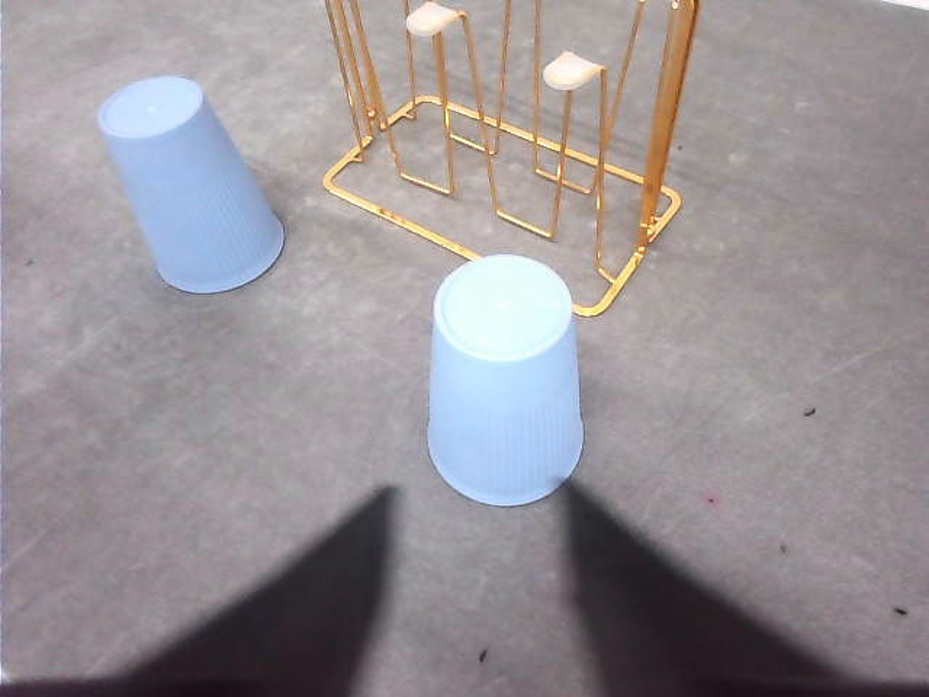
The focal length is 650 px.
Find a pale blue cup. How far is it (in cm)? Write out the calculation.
Position in the image: (504, 439)
Opposite edges: (430, 380), (578, 380)
Size in the image = 578 − 430 = 148 px
True size ≈ 6.5 cm
Distance = focal length × true size ÷ size in the image = 650 × 6.5 ÷ 148 = 28.5 cm
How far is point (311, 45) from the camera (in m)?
0.581
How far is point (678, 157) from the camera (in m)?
0.474
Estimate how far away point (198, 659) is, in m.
0.071
